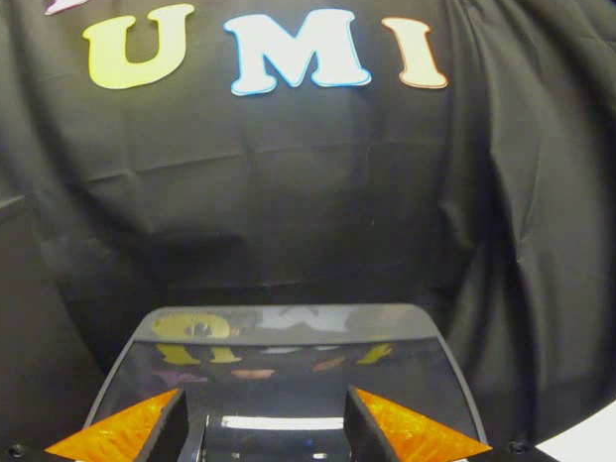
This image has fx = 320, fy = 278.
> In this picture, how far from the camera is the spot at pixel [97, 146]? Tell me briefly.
Looks like 0.711 meters.
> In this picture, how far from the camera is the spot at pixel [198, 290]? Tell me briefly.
Looks like 0.850 meters.
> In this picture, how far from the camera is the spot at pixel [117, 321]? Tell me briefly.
Looks like 0.837 meters.
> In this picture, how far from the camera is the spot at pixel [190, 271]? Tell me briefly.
Looks like 0.833 meters.
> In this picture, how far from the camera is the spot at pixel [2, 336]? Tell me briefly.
Looks like 0.169 meters.
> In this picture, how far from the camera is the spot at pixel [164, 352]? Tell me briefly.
Looks like 0.310 meters.
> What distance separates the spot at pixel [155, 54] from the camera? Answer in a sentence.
I'd estimate 0.687 meters.
